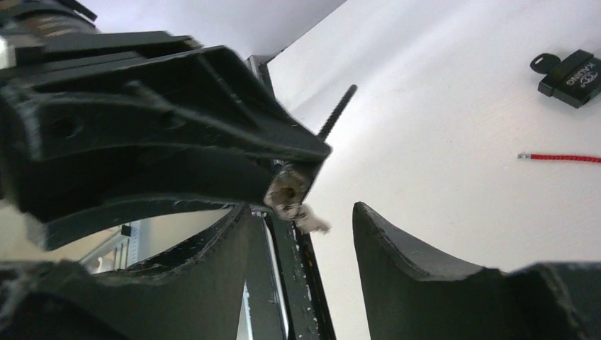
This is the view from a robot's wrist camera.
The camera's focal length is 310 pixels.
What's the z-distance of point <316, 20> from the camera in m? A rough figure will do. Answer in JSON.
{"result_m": 0.77}
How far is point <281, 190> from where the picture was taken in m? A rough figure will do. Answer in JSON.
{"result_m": 0.16}
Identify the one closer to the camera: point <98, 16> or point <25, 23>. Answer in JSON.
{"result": "point <25, 23>"}
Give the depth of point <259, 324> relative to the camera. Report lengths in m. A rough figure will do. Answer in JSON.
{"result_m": 0.48}
